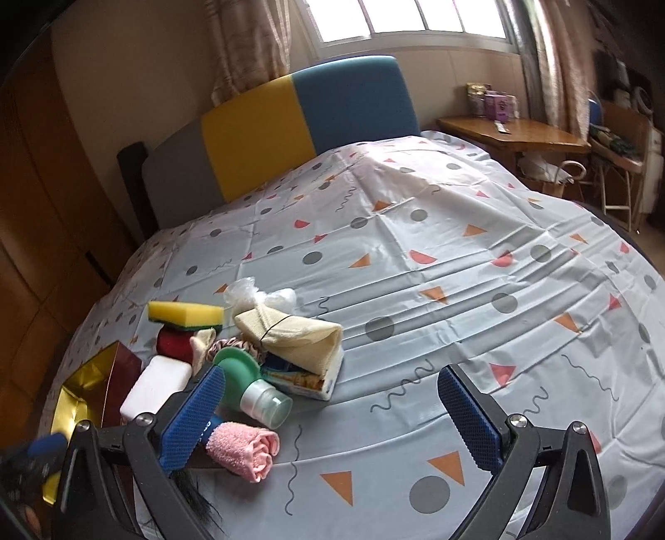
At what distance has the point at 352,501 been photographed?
5.63 inches

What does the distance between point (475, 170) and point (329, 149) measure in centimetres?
46.3

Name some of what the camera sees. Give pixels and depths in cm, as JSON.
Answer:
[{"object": "pink towel", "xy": [245, 451], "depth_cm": 16.1}, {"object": "green bottle", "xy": [254, 384], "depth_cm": 20.5}]

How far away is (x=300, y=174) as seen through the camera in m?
0.678

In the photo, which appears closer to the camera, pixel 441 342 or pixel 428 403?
pixel 428 403

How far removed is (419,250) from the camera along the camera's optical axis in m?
0.321

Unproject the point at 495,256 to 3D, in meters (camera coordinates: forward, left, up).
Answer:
(0.274, -0.208, 0.043)

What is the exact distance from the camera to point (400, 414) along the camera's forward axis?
188 millimetres

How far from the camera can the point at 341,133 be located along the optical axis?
73.0 cm

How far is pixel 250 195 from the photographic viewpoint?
0.793 m

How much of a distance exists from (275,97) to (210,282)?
692 mm

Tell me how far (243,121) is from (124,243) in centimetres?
106.6

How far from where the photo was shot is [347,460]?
0.170m

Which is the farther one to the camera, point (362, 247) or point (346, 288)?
point (362, 247)

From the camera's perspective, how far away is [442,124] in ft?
2.708

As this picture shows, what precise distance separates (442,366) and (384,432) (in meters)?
0.078

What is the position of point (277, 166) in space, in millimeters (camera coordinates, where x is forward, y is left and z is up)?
(793, 186, 425)

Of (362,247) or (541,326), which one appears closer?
(541,326)
